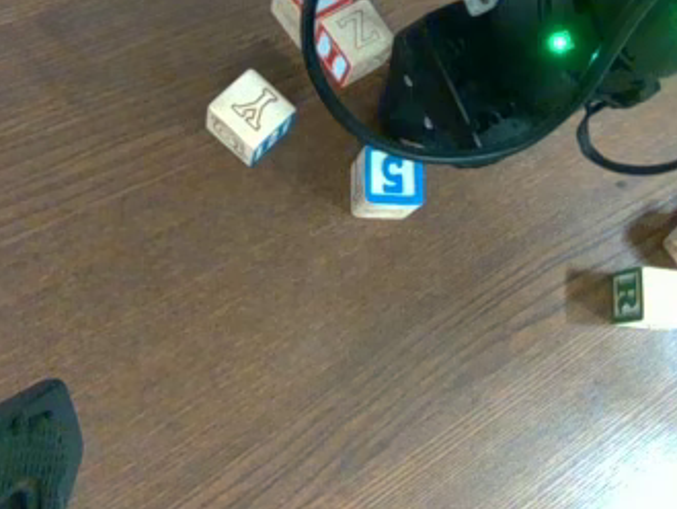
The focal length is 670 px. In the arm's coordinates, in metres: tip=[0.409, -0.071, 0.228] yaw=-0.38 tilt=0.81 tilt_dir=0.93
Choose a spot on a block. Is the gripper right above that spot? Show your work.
Block: at (249, 113)
Going straight down, the gripper lands at: (272, 401)
Error right in the image ≈ -0.022 m
Error up in the image ≈ 0.130 m
Image right, in the arm's axes = (cos(yaw), sin(yaw)) = (cos(-0.38), sin(-0.38)) = (0.929, -0.371)
Image up, in the arm's axes = (-sin(yaw), cos(yaw)) = (0.371, 0.929)
Move = error right · image right + error up · image up = -0.022 · (0.929, -0.371) + 0.130 · (0.371, 0.929) = (0.028, 0.129) m
Target = tip + move = (0.409, -0.071) + (0.028, 0.129) = (0.437, 0.058) m
Length of the move = √(0.028² + 0.129²) = 0.132 m
Lined up (within 0.02 m)? 0.132 ≥ 0.02, so no
